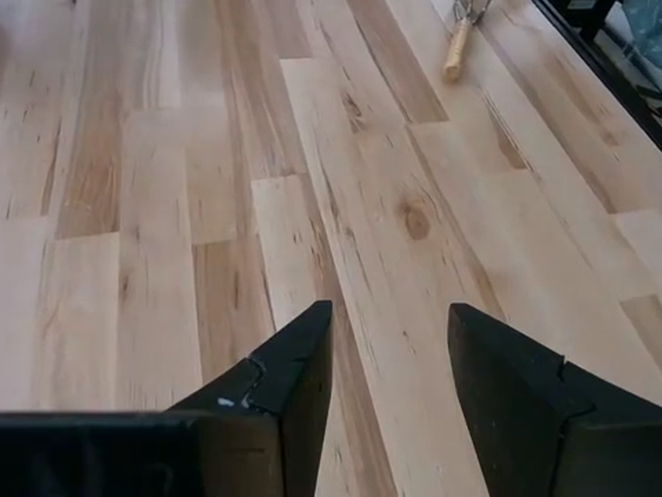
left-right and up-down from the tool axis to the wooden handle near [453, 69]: right by 3.0in, up by 2.9in
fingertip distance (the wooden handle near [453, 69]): 14.6in
